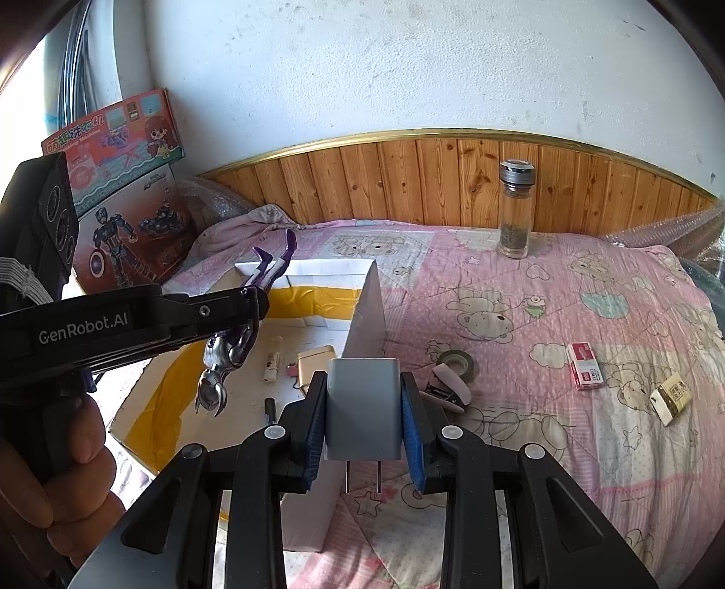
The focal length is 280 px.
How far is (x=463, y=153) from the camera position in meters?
0.51

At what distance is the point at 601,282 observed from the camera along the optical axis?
381mm

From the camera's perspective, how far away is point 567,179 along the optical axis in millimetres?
443

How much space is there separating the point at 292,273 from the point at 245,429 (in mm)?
214

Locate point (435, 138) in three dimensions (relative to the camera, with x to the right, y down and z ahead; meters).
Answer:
(0.156, -0.360, 0.504)

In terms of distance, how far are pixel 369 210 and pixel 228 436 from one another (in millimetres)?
588

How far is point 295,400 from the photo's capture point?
33.1cm

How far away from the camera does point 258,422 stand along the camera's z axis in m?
0.31

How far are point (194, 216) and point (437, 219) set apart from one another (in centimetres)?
75.7

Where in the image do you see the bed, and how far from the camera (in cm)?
(567, 317), 34.4 cm

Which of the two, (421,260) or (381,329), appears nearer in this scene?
(381,329)

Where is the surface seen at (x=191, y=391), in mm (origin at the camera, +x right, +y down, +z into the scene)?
(-225, 111, 305)

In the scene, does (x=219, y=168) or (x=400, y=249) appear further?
(x=219, y=168)

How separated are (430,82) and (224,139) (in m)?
0.59

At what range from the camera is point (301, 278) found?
0.37 meters

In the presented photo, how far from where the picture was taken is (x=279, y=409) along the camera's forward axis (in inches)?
12.66

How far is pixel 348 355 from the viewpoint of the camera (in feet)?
0.75

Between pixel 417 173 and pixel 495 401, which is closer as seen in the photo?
pixel 495 401
